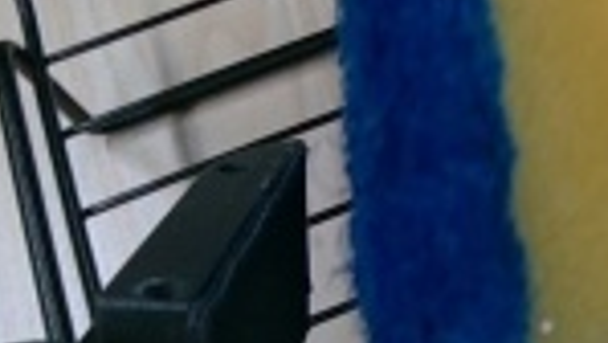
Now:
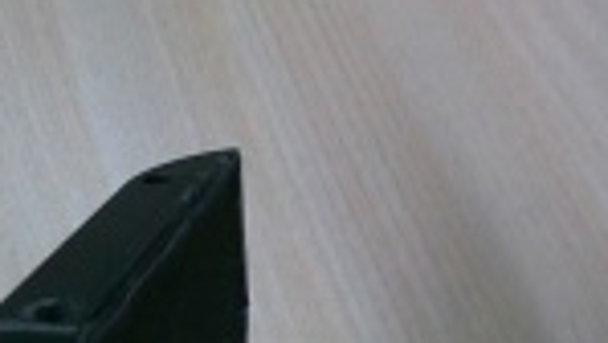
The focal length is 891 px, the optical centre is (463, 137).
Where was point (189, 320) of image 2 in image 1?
on the gripper
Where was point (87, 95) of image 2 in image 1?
out of view
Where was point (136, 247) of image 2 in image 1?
on the gripper
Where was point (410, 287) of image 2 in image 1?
out of view
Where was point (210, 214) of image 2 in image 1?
on the gripper
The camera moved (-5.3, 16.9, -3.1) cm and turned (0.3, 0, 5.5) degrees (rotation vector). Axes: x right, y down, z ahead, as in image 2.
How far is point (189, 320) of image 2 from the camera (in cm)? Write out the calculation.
In image 1: it moves with the camera, so can't triangulate
Estimated depth ≈ 8.1 cm
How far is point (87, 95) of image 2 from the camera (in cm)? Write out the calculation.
In image 1: out of view, so can't triangulate
Estimated depth ≈ 17.8 cm
